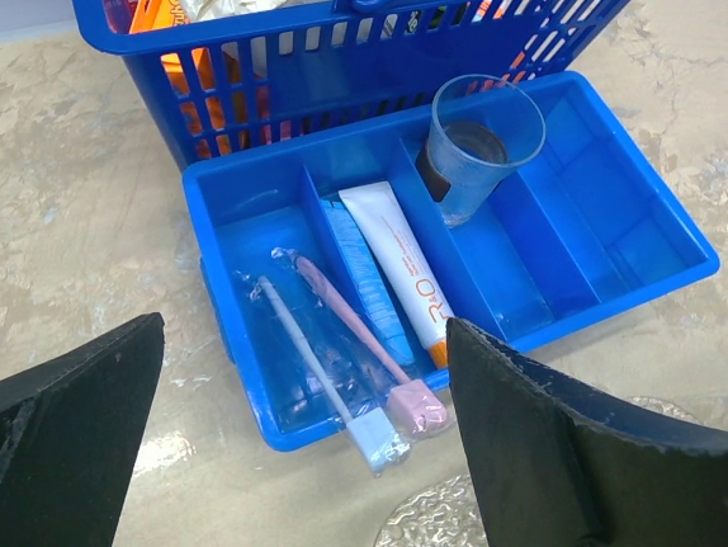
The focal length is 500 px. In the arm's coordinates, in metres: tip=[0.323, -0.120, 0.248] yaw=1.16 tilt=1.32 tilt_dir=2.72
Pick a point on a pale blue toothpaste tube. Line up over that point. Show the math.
Pale blue toothpaste tube: at (374, 296)
Going straight down, the gripper lands at: (290, 428)
Offset right in the picture: about 0.060 m
Offset up in the picture: about 0.093 m
Picture right, in the arm's axes = (cos(yaw), sin(yaw)) = (cos(1.16), sin(1.16)) = (0.399, 0.917)
Picture up, in the arm's axes = (-sin(yaw), cos(yaw)) = (-0.917, 0.399)
Move = offset right * picture right + offset up * picture up = 0.060 * (0.399, 0.917) + 0.093 * (-0.917, 0.399) = (-0.061, 0.092) m
Goal = tip + move = (0.323, -0.120) + (-0.061, 0.092) = (0.262, -0.028) m
Distance to move = sqrt((-0.061)^2 + 0.092^2) = 0.110 m
Lined up to begin with (within 0.02 m)? 0.110 >= 0.02, so no
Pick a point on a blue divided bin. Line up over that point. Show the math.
Blue divided bin: at (582, 236)
Going straight down, the gripper lands at: (290, 428)
Offset right in the picture: about 0.259 m
Offset up in the picture: about 0.167 m
Picture right, in the arm's axes = (cos(yaw), sin(yaw)) = (cos(1.16), sin(1.16)) = (0.399, 0.917)
Picture up, in the arm's axes = (-sin(yaw), cos(yaw)) = (-0.917, 0.399)
Move = offset right * picture right + offset up * picture up = 0.259 * (0.399, 0.917) + 0.167 * (-0.917, 0.399) = (-0.050, 0.304) m
Goal = tip + move = (0.323, -0.120) + (-0.050, 0.304) = (0.273, 0.184) m
Distance to move = sqrt((-0.050)^2 + 0.304^2) = 0.308 m
Lined up to begin with (within 0.02 m)? 0.308 >= 0.02, so no
